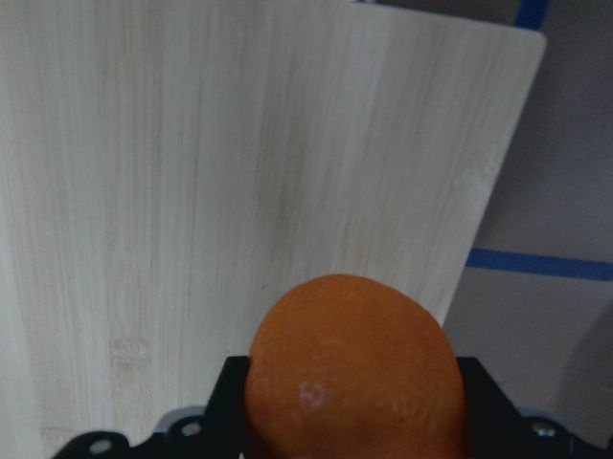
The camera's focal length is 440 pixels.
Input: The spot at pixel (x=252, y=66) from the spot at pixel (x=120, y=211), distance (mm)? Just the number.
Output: 79
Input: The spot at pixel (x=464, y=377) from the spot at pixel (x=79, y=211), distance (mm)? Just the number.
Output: 156
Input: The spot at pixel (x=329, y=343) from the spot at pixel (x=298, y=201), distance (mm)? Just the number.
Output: 66
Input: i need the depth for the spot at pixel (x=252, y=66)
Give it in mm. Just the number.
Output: 155
